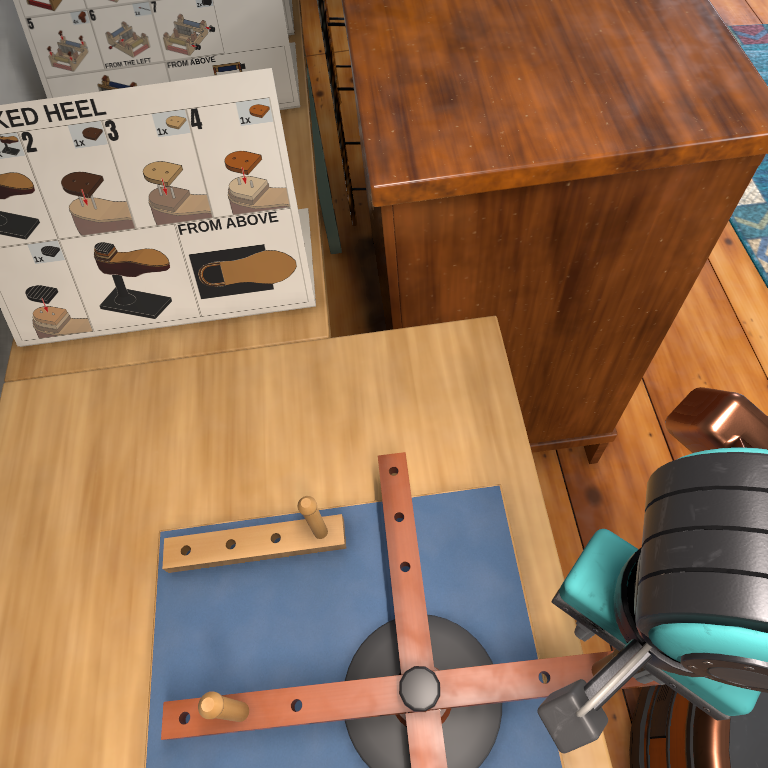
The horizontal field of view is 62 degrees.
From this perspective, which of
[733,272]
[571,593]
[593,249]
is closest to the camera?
[571,593]

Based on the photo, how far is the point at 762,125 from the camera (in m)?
0.748

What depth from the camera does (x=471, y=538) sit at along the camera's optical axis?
2.321 ft

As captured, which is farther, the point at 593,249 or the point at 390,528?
the point at 593,249

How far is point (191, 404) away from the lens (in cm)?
83.3

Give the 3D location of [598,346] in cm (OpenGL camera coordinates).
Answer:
(37.9, 6.6, -113.0)

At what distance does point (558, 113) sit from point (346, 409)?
17.67 inches

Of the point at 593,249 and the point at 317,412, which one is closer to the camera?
the point at 317,412

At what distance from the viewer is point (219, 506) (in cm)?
75.9

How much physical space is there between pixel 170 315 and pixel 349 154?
5.112 ft

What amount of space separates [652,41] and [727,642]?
2.778ft

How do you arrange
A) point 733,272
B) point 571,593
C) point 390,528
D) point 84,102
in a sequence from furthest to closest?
1. point 733,272
2. point 84,102
3. point 390,528
4. point 571,593

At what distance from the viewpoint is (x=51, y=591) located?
722mm

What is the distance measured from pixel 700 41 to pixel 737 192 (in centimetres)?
20.2

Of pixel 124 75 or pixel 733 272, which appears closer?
pixel 124 75

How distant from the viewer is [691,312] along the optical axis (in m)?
1.827

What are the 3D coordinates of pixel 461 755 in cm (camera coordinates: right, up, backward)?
(7.2, -34.5, -59.4)

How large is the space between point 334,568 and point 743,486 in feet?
1.696

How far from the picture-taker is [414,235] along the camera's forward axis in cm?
83.6

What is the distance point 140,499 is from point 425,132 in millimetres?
564

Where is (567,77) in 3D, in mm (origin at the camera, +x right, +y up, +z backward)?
(234, 391, -816)

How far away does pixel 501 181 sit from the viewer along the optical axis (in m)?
0.757

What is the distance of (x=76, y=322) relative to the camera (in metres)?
0.882
